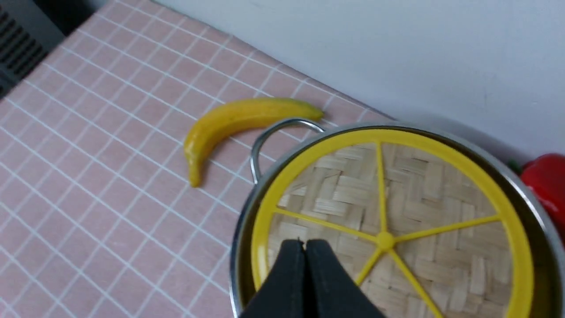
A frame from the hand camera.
(1) Does the lid at (423,212) fall at a range of less than 14 cm from the camera?
Solution: no
(2) Which lies at a shorter distance from the camera: pixel (47,299) or pixel (480,220)?
Solution: pixel (480,220)
(3) Pixel (331,21) is less than 30 cm from camera, true?
Solution: no
(4) distance camera pixel (171,185)
Solution: about 51.5 cm
